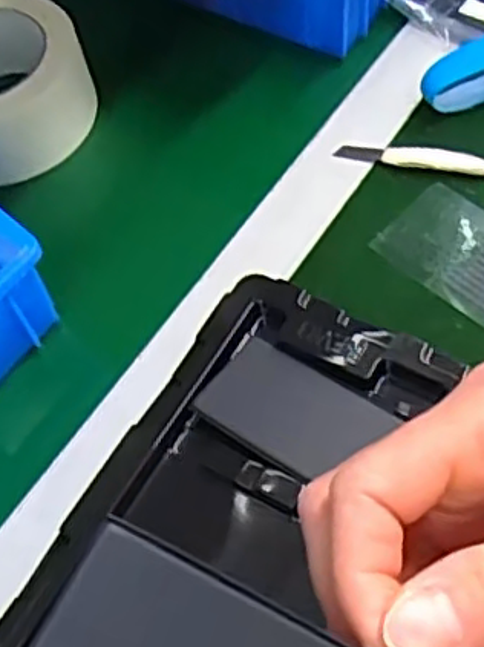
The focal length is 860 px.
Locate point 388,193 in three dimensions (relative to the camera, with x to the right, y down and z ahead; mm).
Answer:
(82, -73, 473)

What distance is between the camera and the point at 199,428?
34.0 centimetres

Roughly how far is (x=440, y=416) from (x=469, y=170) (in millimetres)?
300

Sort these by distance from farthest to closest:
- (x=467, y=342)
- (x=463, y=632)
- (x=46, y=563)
1. (x=467, y=342)
2. (x=46, y=563)
3. (x=463, y=632)

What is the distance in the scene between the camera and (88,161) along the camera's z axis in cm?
52.3

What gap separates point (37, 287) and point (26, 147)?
10.5 cm

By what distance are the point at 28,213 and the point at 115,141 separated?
0.224ft

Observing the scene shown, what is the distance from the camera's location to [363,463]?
20.1 centimetres

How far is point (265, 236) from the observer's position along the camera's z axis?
18.02 inches

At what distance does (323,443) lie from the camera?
12.89 inches

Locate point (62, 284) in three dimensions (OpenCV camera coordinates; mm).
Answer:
(-107, -24, 522)

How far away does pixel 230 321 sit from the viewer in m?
0.360

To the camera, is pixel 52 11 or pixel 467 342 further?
pixel 52 11

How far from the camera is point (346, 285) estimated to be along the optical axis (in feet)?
1.457

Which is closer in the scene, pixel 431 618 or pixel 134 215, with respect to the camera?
pixel 431 618

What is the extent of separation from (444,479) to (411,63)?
0.387 m

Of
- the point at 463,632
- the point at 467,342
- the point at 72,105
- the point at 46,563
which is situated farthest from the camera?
the point at 72,105

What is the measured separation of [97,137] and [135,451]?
0.250m

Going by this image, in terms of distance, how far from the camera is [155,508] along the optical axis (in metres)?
0.330

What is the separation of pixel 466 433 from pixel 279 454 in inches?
5.49

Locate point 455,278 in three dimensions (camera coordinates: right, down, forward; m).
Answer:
(0.111, -0.023, 0.437)

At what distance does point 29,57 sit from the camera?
1.766 feet

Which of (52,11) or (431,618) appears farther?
(52,11)
